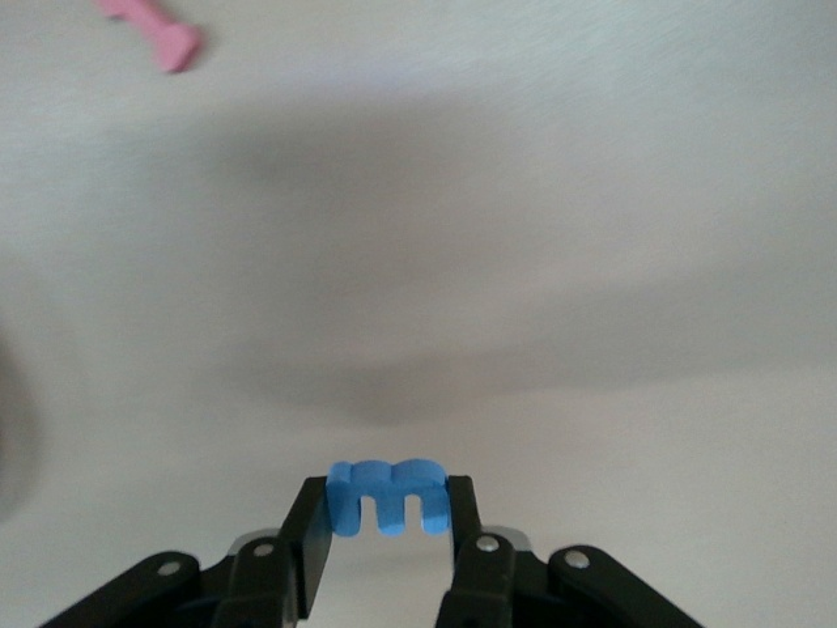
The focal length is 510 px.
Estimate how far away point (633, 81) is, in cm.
17.5
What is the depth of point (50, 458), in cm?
25.3
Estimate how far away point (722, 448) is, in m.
0.233
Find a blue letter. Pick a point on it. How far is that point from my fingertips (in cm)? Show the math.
Where the fingertips would meet: at (388, 500), depth ≈ 16.4 cm
Blue letter: at (386, 495), depth ≈ 14.7 cm
Forward = object depth - fingertip depth = 14.7 - 16.4 = -1.7 cm
Right of the fingertips ≈ 0.1 cm
Down from the fingertips ≈ -0.8 cm
Total distance = sqrt(forward^2 + right^2 + down^2) = sqrt((-1.7)^2 + 0.1^2 + (-0.8)^2) = 1.9 cm
